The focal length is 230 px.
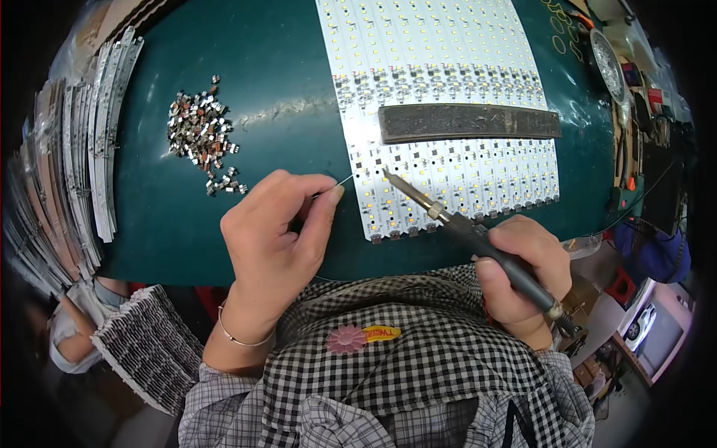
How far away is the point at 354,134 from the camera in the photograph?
0.190 metres

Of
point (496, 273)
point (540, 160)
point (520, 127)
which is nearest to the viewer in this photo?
point (496, 273)

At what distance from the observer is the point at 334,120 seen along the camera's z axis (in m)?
0.190

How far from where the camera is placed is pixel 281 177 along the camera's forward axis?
15.0cm

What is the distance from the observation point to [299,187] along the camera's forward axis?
0.474 ft

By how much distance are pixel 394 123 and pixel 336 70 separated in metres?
0.074

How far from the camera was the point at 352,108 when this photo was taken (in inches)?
7.24

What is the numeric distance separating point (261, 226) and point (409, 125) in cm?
13.5

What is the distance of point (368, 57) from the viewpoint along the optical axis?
6.70 inches

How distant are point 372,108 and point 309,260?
0.136m

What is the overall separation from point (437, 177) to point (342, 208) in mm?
93

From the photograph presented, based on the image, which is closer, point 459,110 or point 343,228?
point 459,110

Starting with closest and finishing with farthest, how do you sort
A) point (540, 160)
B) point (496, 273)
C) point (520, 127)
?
1. point (496, 273)
2. point (520, 127)
3. point (540, 160)

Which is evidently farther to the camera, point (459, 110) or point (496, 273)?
point (459, 110)

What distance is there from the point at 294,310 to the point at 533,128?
39.5 cm

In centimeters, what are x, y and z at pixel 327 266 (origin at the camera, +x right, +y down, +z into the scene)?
(-2.9, 4.9, 23.7)

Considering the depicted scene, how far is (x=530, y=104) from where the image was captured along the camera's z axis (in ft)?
0.569

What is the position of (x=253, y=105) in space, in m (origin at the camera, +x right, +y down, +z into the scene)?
(-0.097, -0.108, 0.185)

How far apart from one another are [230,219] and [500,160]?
0.785ft

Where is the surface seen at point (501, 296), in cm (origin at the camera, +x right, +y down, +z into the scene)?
(9.9, 5.2, 12.6)

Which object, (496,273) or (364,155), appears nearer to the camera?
(496,273)

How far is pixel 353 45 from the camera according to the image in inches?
6.55

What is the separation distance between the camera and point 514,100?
0.174 meters
